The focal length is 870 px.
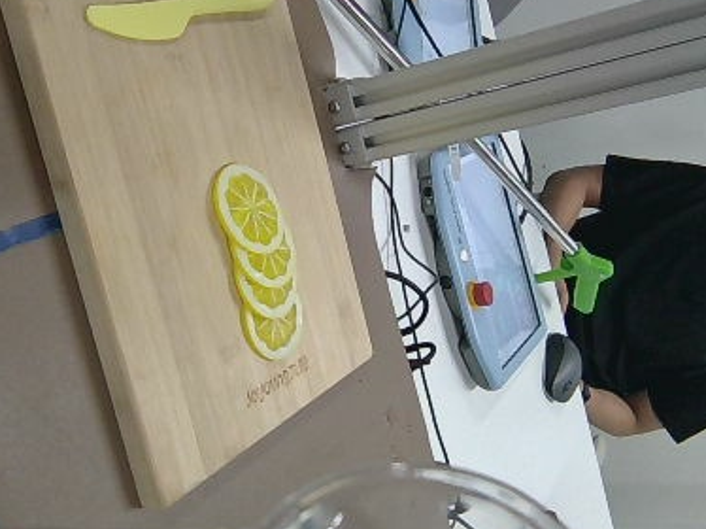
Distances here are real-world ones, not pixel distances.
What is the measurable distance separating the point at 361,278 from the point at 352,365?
0.080 meters

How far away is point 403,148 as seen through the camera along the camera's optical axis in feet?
2.113

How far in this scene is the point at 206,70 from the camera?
52.7 cm

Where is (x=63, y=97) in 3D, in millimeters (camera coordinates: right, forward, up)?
(-145, 429, 83)

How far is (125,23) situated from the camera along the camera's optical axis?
0.470 metres

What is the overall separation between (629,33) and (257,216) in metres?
0.261

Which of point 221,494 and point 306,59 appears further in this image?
point 306,59

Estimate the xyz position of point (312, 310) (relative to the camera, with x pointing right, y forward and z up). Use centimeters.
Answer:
(-2.8, 58.9, -3.1)

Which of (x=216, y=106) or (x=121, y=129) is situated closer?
(x=121, y=129)

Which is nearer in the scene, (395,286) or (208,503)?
(208,503)

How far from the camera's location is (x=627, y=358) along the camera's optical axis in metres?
1.711

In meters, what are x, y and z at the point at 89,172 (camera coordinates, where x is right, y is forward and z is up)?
(-0.133, 0.438, 0.046)

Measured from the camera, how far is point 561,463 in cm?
129.9

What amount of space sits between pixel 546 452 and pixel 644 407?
0.563 meters

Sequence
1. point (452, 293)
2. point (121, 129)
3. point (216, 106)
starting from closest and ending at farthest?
point (121, 129) < point (216, 106) < point (452, 293)

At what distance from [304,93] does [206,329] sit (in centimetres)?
20.3

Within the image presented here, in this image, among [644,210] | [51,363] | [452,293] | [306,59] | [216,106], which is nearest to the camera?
[51,363]

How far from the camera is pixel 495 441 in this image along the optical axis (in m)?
1.108

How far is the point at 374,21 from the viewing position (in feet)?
3.204

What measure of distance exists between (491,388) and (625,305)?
0.736m

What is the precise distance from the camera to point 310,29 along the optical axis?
65.3cm

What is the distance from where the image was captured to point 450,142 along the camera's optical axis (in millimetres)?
626

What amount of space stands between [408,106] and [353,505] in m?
0.459
